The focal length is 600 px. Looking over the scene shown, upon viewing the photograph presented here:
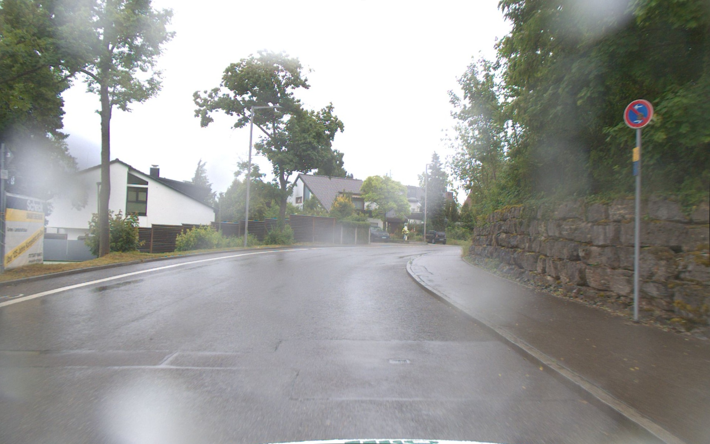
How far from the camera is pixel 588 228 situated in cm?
1223

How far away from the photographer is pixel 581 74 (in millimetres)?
11190

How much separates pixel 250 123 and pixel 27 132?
984 inches

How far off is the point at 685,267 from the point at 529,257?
21.8 ft

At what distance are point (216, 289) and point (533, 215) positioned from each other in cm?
869

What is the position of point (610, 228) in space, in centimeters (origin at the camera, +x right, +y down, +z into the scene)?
(467, 17, 1118)

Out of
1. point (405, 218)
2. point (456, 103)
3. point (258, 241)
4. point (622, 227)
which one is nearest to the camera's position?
point (622, 227)

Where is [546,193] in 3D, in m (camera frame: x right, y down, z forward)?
(5.41, -0.68, 17.40)

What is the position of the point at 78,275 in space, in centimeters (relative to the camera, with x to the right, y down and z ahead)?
(-747, 144, 1583)

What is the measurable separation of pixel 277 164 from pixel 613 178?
30610mm

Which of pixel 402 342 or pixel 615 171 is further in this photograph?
pixel 615 171

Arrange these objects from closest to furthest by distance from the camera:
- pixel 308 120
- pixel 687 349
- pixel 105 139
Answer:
pixel 687 349 → pixel 105 139 → pixel 308 120

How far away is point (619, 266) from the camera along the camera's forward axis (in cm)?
1078

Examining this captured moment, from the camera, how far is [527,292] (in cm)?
1253

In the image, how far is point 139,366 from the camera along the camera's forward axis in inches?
250

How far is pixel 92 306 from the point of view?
1040cm

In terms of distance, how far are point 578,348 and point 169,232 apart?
39010 millimetres

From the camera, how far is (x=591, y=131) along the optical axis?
16924 mm

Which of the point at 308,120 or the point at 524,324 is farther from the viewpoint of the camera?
the point at 308,120

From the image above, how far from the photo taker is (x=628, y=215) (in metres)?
10.8

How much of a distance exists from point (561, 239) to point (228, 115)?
32166 millimetres

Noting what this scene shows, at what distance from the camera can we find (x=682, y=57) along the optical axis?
40.5ft

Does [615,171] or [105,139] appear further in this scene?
[105,139]
